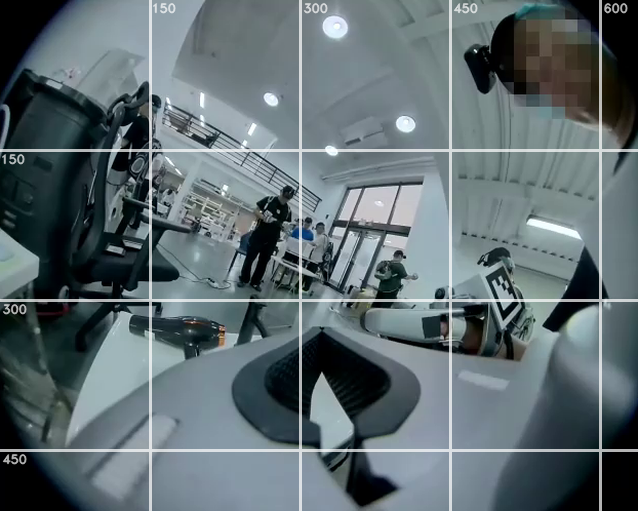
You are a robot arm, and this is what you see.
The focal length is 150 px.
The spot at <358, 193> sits 19.8 feet from the camera.
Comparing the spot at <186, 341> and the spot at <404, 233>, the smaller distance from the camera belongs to the spot at <186, 341>.
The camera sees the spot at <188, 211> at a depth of 12.6 feet.
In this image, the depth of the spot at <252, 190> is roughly 16.9 feet.
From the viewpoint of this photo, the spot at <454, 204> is 6.0 feet away.
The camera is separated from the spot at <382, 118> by 10.7 feet.
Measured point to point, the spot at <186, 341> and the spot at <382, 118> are 17.7 feet apart.
